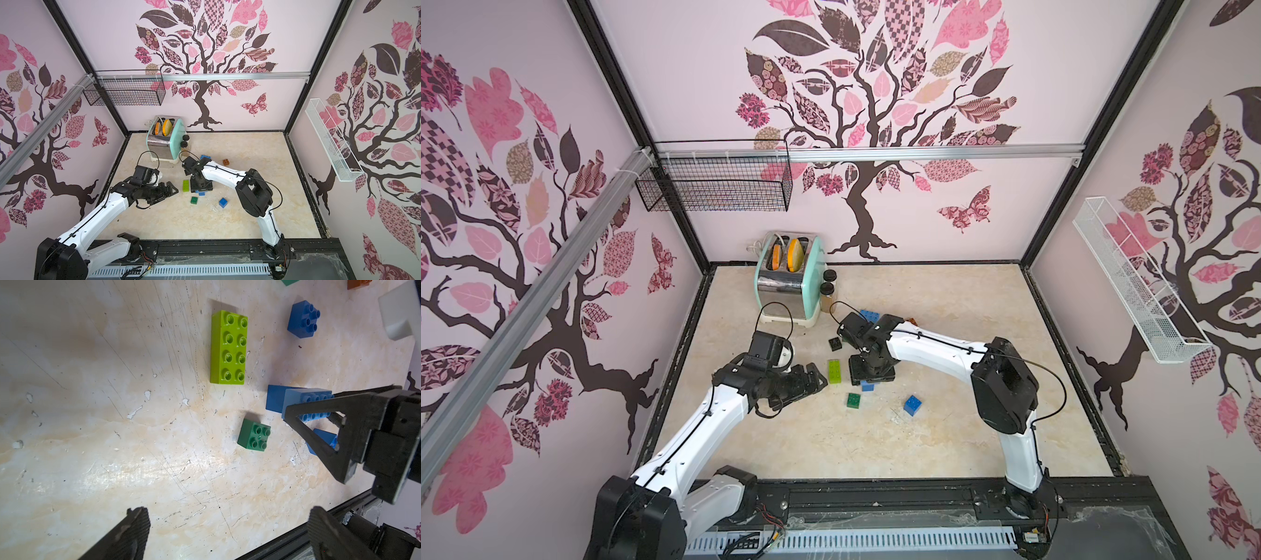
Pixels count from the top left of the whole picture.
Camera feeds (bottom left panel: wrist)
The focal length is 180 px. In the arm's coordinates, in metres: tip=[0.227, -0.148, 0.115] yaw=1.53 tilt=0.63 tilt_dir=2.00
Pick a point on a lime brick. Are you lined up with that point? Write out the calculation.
Lime brick: pixel (228, 348)
Spot straight below the gripper: (169, 452)
Error right in the picture: about 0.056 m
Error up in the picture: about 0.095 m
Picture right, in the arm's axes = (cos(yaw), sin(yaw)) = (cos(1.53), sin(1.53)) = (0.041, 0.999)
Picture up, in the arm's axes = (-sin(yaw), cos(yaw)) = (-0.999, 0.041)
Move = error right * picture right + error up * picture up = 0.056 * (0.041, 0.999) + 0.095 * (-0.999, 0.041) = (-0.093, 0.060) m
Target = tip + move = (0.227, -0.148) + (-0.093, 0.060) = (0.134, -0.088) m
Distance to move = sqrt((-0.093)^2 + 0.060^2) = 0.111 m
Lined up (within 0.02 m)? 0.111 >= 0.02, so no
